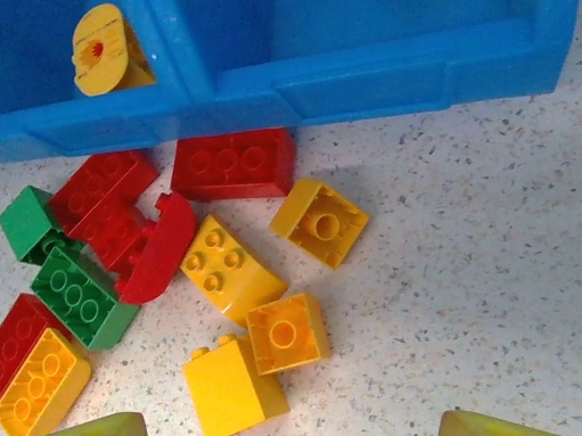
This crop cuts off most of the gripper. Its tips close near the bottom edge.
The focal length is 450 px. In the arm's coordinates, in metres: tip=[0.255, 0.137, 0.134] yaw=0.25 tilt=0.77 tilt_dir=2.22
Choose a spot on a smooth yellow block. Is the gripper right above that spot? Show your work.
Smooth yellow block: pixel (49, 381)
Where the gripper would land: (386, 401)
Gap right in the image ≈ -0.189 m
Gap up in the image ≈ 0.010 m
Image right, in the arm's axes = (cos(yaw), sin(yaw)) = (cos(0.25), sin(0.25)) = (0.969, 0.247)
Image up, in the arm's axes = (-sin(yaw), cos(yaw)) = (-0.247, 0.969)
Move = gap right * image right + gap up * image up = -0.189 * (0.969, 0.247) + 0.010 * (-0.247, 0.969) = (-0.186, -0.037) m
Goal = tip + move = (0.255, 0.137) + (-0.186, -0.037) = (0.069, 0.100) m
Length of the move = sqrt((-0.186)^2 + (-0.037)^2) = 0.190 m
Lined up (within 0.02 m)? 0.190 >= 0.02, so no
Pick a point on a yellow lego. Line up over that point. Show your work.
Yellow lego: pixel (234, 399)
Where the gripper would land: (386, 401)
Gap right in the image ≈ -0.061 m
Gap up in the image ≈ 0.002 m
Image right, in the arm's axes = (cos(yaw), sin(yaw)) = (cos(0.25), sin(0.25)) = (0.969, 0.247)
Image up, in the arm's axes = (-sin(yaw), cos(yaw)) = (-0.247, 0.969)
Move = gap right * image right + gap up * image up = -0.061 * (0.969, 0.247) + 0.002 * (-0.247, 0.969) = (-0.060, -0.013) m
Goal = tip + move = (0.255, 0.137) + (-0.060, -0.013) = (0.195, 0.124) m
Length of the move = sqrt((-0.060)^2 + (-0.013)^2) = 0.061 m
Lined up to begin with (within 0.02 m)? 0.061 >= 0.02, so no
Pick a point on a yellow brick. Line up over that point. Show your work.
Yellow brick: pixel (314, 216)
Where the gripper would land: (386, 401)
Gap right in the image ≈ -0.023 m
Gap up in the image ≈ 0.084 m
Image right, in the arm's axes = (cos(yaw), sin(yaw)) = (cos(0.25), sin(0.25)) = (0.969, 0.247)
Image up, in the arm's axes = (-sin(yaw), cos(yaw)) = (-0.247, 0.969)
Move = gap right * image right + gap up * image up = -0.023 * (0.969, 0.247) + 0.084 * (-0.247, 0.969) = (-0.043, 0.076) m
Goal = tip + move = (0.255, 0.137) + (-0.043, 0.076) = (0.212, 0.213) m
Length of the move = sqrt((-0.043)^2 + 0.076^2) = 0.087 m
Lined up to begin with (within 0.02 m)? 0.087 >= 0.02, so no
